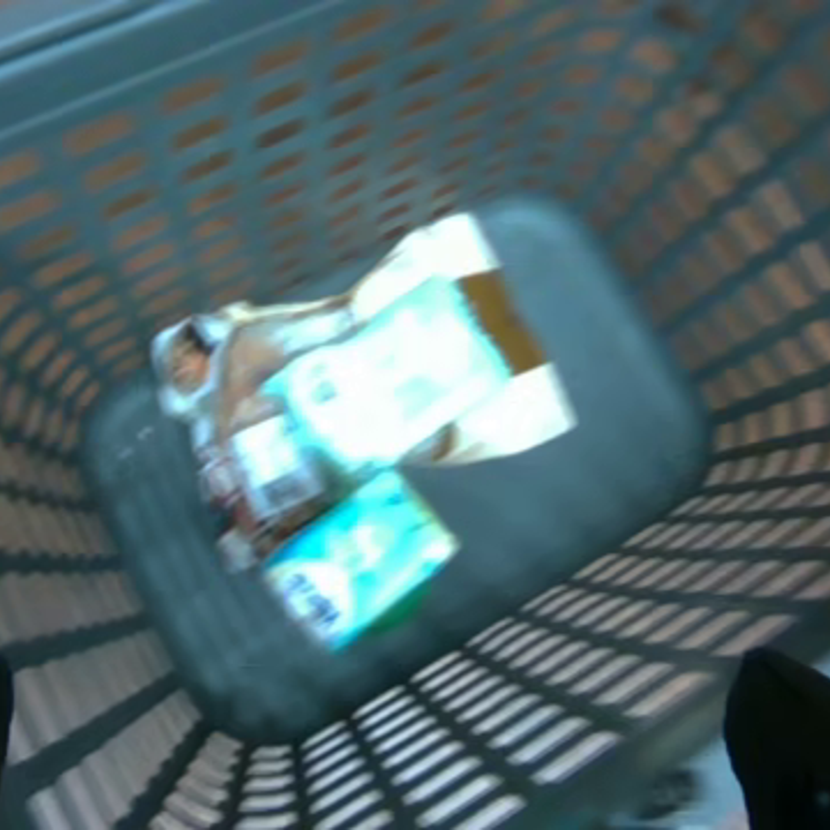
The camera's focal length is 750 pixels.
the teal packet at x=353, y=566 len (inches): 3.1
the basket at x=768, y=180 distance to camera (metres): 0.363
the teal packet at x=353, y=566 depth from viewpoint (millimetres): 332
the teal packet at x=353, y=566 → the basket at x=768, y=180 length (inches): 10.8
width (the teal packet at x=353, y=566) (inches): 2.1
